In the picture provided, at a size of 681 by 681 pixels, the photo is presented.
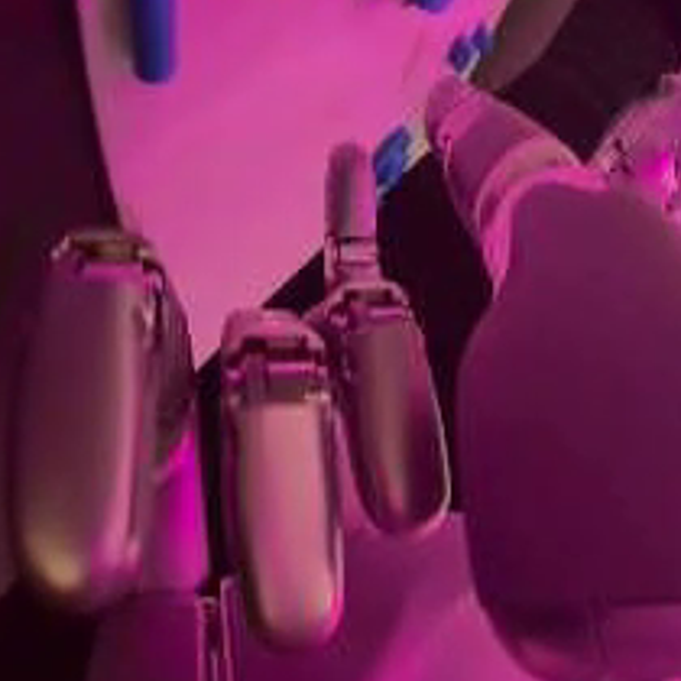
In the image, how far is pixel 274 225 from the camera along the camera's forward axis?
0.307m

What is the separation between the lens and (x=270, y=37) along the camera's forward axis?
0.551 ft

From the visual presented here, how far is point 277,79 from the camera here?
193mm

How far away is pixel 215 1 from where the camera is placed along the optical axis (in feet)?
0.438

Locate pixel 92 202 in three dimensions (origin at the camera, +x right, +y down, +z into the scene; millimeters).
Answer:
(-98, -39, 156)

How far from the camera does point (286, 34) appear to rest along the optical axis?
0.175 metres

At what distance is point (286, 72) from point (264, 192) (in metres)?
0.077

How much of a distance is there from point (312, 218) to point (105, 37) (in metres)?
0.259

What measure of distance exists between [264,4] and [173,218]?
93 millimetres

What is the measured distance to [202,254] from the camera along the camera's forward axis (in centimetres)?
25.1

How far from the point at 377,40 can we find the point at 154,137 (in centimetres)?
14.6

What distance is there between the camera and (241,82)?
0.176 m

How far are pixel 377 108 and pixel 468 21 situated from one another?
0.101m

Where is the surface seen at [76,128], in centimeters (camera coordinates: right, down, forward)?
(-9.1, -5.2, 12.8)

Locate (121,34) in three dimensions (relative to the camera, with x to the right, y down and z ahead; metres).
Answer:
(-0.071, -0.071, 0.115)

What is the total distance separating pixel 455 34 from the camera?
30.8 centimetres

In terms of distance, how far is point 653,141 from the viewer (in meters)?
0.286
